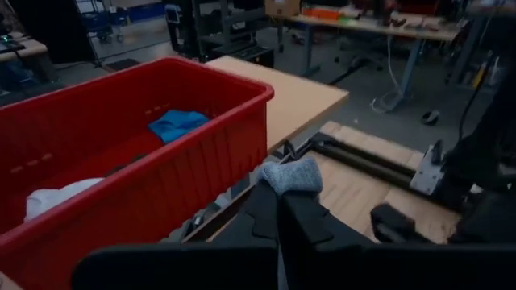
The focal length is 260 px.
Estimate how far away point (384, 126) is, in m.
2.436
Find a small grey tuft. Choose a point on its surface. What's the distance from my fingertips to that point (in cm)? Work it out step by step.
Where the fingertips would meet: pixel (284, 193), depth ≈ 11.0 cm
Small grey tuft: pixel (292, 175), depth ≈ 9.8 cm
Ahead = object depth − fingertip depth = 9.8 − 11.0 = -1.2 cm
Right of the fingertips ≈ 0.2 cm
Down from the fingertips ≈ -0.9 cm
Straight-line distance = √(ahead² + right² + down²) = √((-1.2)² + 0.2² + (-0.9)²) = 1.5 cm
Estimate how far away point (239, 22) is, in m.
3.335
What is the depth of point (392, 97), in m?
2.906
